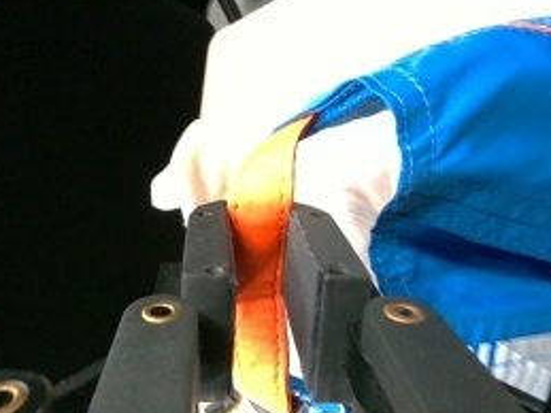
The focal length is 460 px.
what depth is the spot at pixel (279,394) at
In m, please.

Looks like 0.121 m.

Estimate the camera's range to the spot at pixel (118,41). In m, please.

It's roughly 1.282 m from the lens.

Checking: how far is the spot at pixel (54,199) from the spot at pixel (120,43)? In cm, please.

About 48.8 cm, straight-line.

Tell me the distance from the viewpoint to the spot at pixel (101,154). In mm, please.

Around 1235 mm.

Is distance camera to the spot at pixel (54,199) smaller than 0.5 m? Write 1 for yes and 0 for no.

0

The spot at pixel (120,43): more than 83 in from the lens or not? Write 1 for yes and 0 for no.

0

